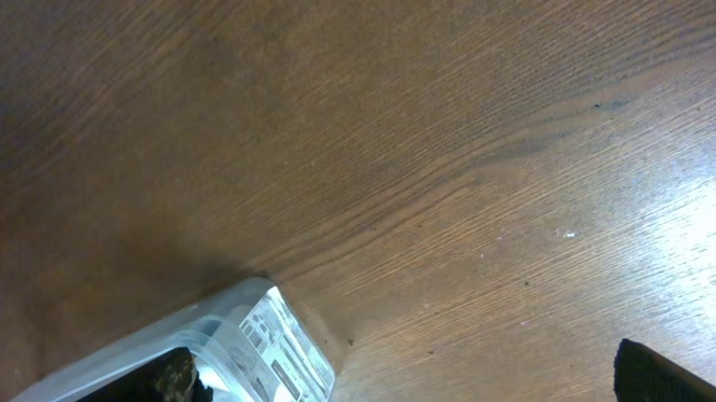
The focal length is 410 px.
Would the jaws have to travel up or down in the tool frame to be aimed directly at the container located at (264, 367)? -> down
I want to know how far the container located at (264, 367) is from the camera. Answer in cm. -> about 25cm
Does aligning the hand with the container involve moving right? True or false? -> false
